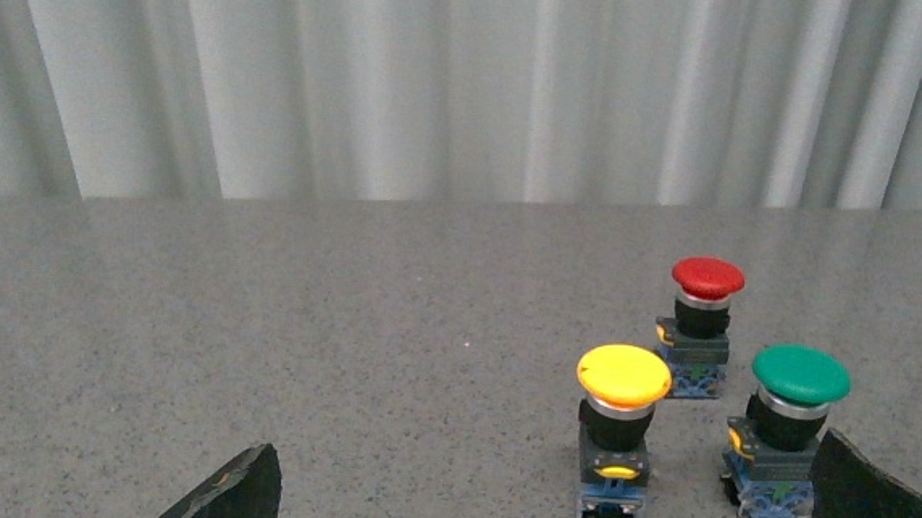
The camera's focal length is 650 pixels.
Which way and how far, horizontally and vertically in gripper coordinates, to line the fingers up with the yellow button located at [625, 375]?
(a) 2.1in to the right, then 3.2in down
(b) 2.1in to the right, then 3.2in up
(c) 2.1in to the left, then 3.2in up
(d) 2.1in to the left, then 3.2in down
(a)

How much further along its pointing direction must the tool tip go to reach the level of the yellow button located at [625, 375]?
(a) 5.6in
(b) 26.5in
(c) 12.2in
(a)

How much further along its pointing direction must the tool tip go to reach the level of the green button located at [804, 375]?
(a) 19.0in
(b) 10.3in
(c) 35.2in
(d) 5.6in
(d)

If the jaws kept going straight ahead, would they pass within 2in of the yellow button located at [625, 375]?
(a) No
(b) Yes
(a)

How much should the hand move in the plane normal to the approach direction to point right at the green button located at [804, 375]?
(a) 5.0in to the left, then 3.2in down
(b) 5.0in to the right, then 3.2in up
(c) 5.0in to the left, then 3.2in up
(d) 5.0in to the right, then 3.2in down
(d)

